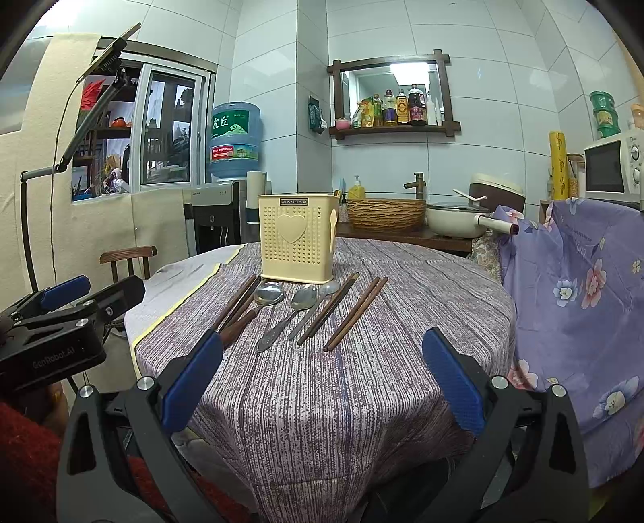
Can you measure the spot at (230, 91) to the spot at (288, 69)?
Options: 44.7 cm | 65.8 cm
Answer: 44.7 cm
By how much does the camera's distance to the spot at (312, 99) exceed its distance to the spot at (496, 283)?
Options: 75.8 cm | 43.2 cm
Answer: 75.8 cm
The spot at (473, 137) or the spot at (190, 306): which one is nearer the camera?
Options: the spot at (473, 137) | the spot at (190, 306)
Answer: the spot at (190, 306)
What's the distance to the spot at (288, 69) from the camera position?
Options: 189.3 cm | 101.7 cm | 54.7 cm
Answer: 101.7 cm
